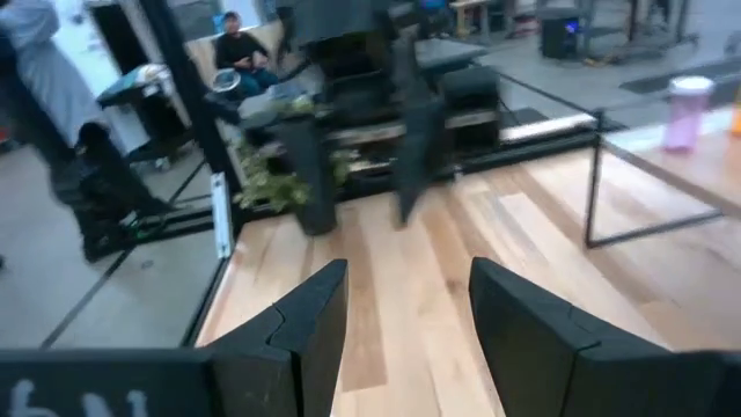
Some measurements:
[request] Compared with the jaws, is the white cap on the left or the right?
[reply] Right, I think.
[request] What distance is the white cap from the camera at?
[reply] Approximately 32.6 centimeters.
